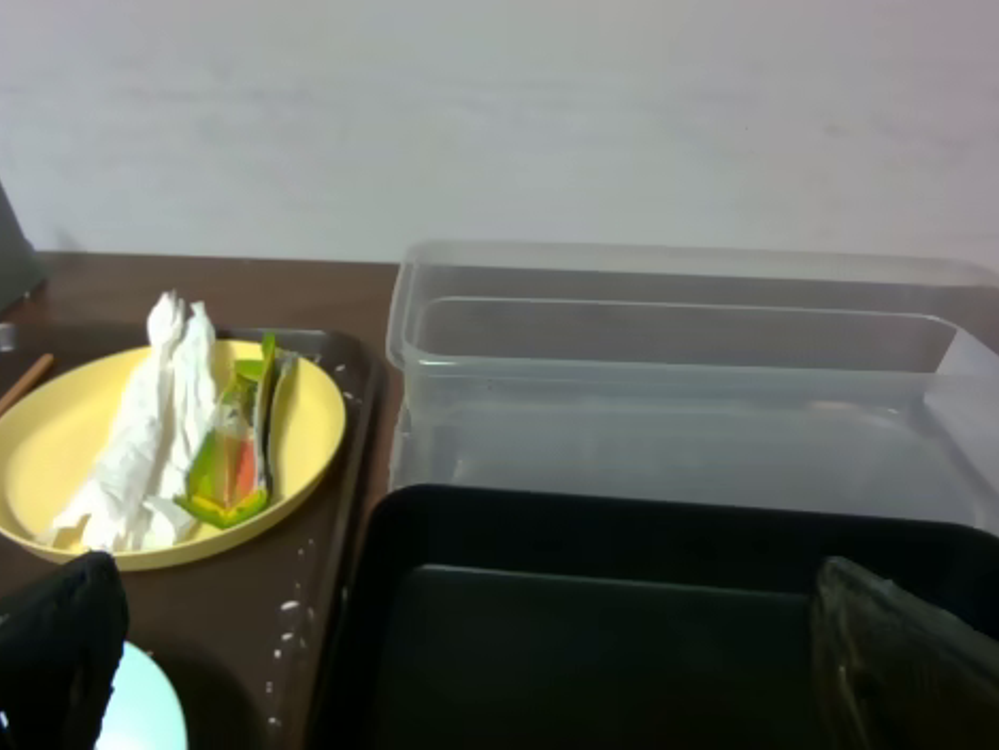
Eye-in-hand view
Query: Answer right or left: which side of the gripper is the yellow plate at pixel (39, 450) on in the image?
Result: Left.
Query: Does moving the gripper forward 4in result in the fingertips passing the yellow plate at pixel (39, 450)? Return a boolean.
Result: False
